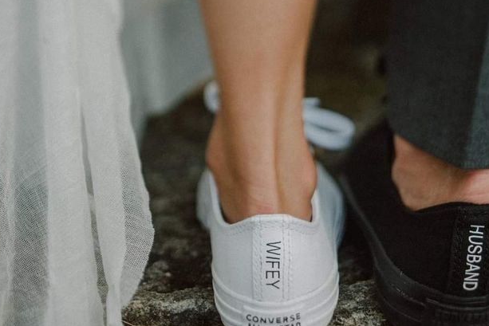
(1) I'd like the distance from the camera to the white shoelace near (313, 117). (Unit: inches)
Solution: 28.2 in
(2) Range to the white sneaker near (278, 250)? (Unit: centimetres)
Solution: 52.8 cm
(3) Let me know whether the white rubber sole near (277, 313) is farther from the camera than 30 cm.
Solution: Yes
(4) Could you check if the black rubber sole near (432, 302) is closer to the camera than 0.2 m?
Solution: No
